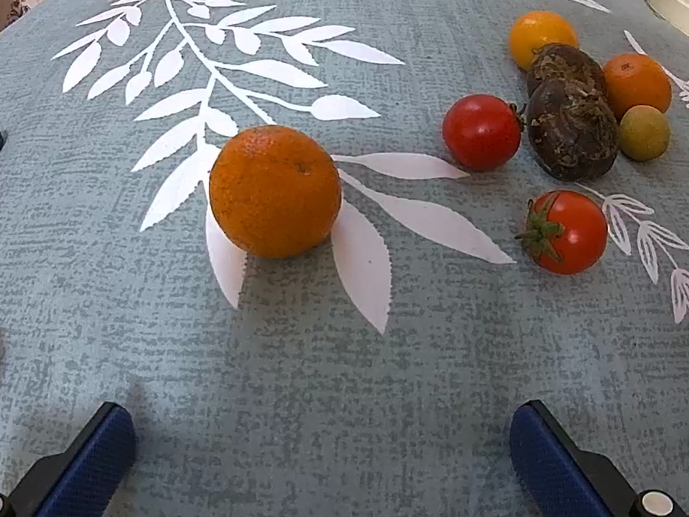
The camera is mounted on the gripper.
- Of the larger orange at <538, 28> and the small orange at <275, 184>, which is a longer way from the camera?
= larger orange
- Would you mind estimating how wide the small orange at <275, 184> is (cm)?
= 3.8
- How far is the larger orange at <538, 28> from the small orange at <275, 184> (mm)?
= 170
